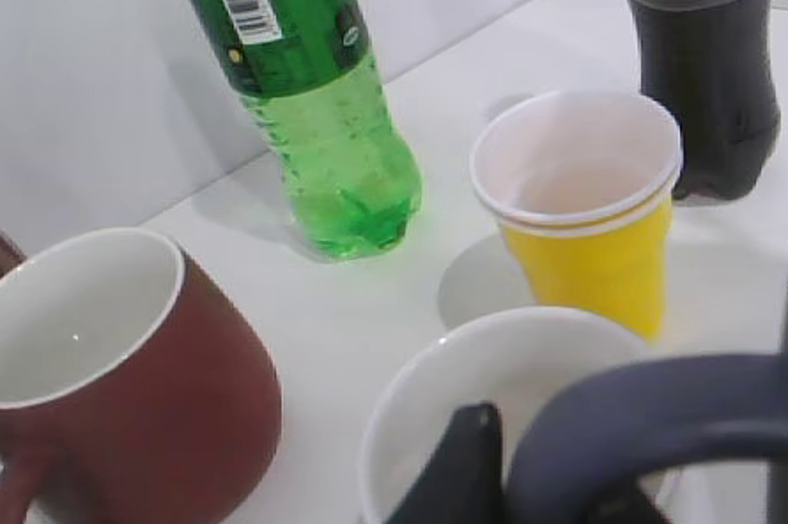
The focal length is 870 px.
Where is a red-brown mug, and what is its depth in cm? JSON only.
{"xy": [107, 411], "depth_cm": 26.3}
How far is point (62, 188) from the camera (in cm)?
42.7
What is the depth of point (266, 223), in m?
0.439
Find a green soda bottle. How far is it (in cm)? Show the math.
Position in the image: (289, 55)
Edge pixels: (220, 63), (362, 13)
Span in the image = √((362 − 220)² + (63 − 13)²) = 151 px
True span ≈ 5.8 cm
Depth = focal length × true span / span in the image = 870 × 5.8 / 151 = 33.4 cm
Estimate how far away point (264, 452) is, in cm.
31.6
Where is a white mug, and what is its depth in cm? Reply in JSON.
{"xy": [424, 418], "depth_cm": 23.5}
